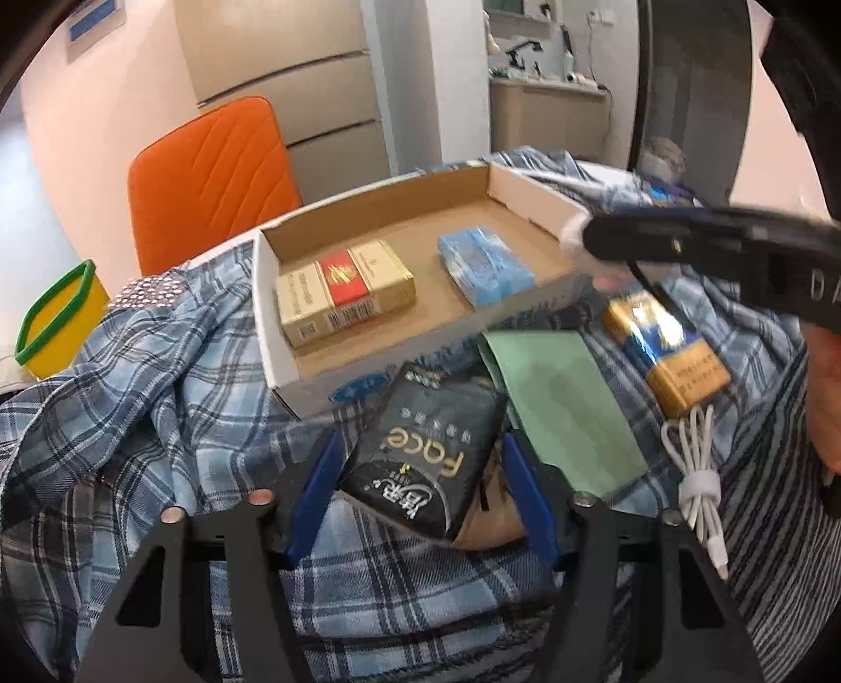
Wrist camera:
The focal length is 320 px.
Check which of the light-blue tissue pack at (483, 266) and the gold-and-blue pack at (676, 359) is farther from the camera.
light-blue tissue pack
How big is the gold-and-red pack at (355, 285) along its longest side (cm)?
8.6
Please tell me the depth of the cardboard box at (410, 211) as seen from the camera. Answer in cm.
29.1
